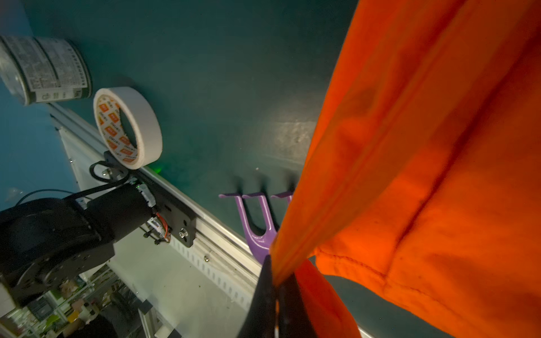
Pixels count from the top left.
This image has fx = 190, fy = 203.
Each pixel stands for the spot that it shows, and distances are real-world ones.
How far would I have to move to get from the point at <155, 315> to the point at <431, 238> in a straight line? 75.6 cm
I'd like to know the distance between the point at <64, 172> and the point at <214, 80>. 55.5 cm
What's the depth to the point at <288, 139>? 14.9 cm
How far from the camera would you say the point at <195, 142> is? 20.3 cm
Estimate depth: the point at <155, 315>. 57.5 cm
